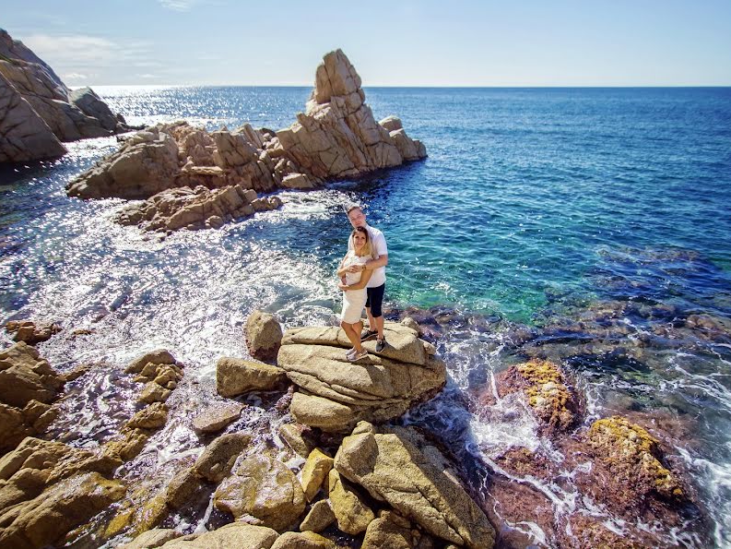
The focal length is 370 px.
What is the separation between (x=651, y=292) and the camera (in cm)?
1518

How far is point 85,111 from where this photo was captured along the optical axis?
54.2 meters

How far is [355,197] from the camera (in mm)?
29286

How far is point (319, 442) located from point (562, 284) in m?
12.7

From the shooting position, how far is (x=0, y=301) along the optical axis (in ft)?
46.8

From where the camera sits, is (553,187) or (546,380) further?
(553,187)

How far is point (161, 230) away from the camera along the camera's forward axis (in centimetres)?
2142

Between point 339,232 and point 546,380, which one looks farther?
point 339,232

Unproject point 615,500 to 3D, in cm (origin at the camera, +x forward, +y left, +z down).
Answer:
(765, -519, 469)

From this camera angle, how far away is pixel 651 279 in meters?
16.2

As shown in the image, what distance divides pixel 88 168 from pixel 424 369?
133 feet

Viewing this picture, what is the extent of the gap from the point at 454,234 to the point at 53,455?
19359 millimetres

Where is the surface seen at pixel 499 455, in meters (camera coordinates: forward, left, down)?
(8.64, -3.15, 4.25)

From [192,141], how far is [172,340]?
2570cm

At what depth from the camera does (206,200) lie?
23.4m

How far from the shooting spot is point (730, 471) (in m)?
8.28

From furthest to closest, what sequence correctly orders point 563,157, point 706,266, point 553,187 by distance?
point 563,157 > point 553,187 > point 706,266

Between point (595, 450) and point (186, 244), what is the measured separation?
64.9 ft

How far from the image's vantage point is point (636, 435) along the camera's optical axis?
8.63 meters

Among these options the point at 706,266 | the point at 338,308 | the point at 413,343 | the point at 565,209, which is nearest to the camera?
the point at 413,343

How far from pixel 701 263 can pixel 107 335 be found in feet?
83.6

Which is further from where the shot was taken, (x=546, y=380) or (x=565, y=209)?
(x=565, y=209)

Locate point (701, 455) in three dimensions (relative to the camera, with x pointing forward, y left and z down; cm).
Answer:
(866, -791, 424)
